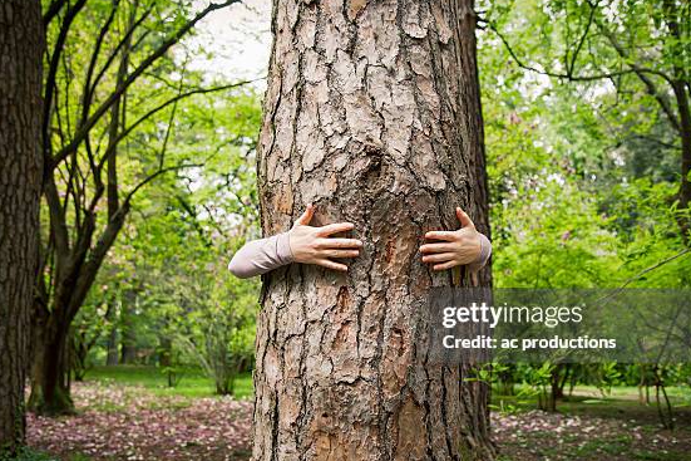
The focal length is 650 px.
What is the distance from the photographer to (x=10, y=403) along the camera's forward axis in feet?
17.6

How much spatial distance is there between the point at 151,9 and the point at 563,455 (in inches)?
257

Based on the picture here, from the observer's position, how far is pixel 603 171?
74.0 feet

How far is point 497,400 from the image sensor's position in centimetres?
1017

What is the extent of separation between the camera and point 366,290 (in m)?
1.80

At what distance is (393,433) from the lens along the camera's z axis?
5.79 ft

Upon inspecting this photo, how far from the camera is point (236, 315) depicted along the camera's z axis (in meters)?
12.4

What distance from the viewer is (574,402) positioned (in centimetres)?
1073

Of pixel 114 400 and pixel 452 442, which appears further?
pixel 114 400

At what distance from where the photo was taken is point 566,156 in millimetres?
20305

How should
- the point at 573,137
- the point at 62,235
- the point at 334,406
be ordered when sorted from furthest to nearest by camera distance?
the point at 573,137 → the point at 62,235 → the point at 334,406

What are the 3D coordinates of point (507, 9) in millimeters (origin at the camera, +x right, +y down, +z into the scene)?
(1587, -2165, 6372)

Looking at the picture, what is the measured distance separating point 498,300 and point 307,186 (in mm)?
6749

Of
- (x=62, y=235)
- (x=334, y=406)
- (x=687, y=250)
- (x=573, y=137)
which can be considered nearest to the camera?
(x=334, y=406)

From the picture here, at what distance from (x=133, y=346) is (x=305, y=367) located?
77.1 ft

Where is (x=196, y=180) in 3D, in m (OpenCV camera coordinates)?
(-3.91, -1.31, 17.14)

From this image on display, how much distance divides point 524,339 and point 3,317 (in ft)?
13.6

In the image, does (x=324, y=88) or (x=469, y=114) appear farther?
(x=469, y=114)

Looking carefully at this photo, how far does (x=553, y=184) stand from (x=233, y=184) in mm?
7045

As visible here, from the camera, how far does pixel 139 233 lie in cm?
1295

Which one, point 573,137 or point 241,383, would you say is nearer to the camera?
point 241,383

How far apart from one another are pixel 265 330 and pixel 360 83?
786mm

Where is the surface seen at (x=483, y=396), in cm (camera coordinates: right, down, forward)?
(110, 132, 514)
